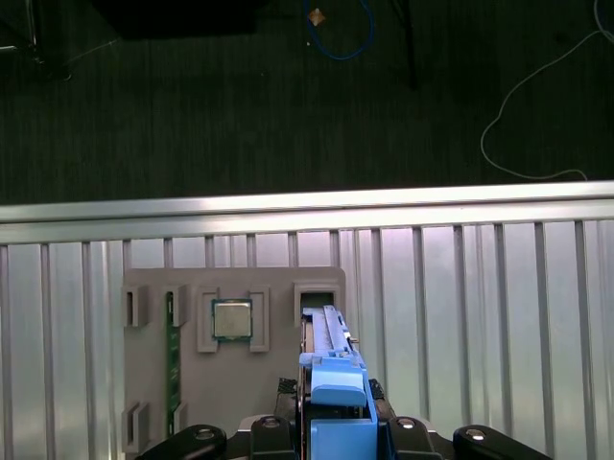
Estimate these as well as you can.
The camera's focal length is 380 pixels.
camera-to-processor chip at (231, 319) minus camera-to-disk at (330, 379)? (Unit: inches) Round it. -> 9
Distance of the memory stick at (173, 355) from the lens? (Unit: inches) Round it. -> 13
Please tell me the depth of the spot at (188, 58) as seen from the camera. (Unit: inches) Round it. -> 47
Say the depth of the spot at (188, 216). (Unit: inches) Round it. -> 14
